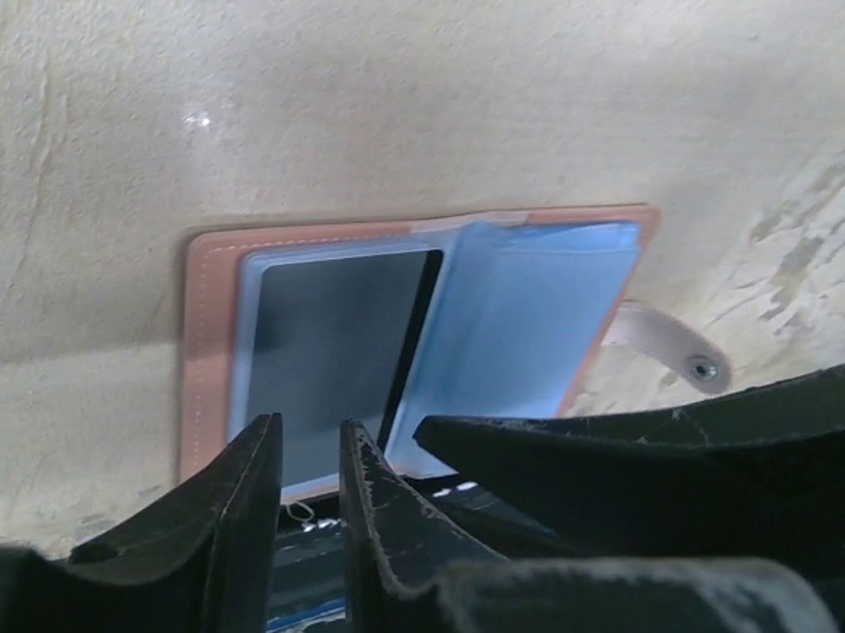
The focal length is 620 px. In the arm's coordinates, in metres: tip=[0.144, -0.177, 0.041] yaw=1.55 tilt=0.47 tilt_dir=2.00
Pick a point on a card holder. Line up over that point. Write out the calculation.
Card holder: pixel (386, 325)
Going straight down, the gripper lands at: (263, 349)
Gap right in the image ≈ 0.038 m
Gap up in the image ≈ -0.002 m
Image right, in the arm's axes = (cos(yaw), sin(yaw)) = (cos(1.55), sin(1.55)) = (0.021, 1.000)
Image up, in the arm's axes = (-sin(yaw), cos(yaw)) = (-1.000, 0.021)
Move = gap right × image right + gap up × image up = 0.038 × (0.021, 1.000) + (-0.002) × (-1.000, 0.021) = (0.003, 0.038) m
New position = tip + move = (0.144, -0.177) + (0.003, 0.038) = (0.147, -0.139) m
Length of the move = √(0.003² + 0.038²) = 0.038 m
Lined up to begin with (within 0.02 m)? 0.038 ≥ 0.02, so no
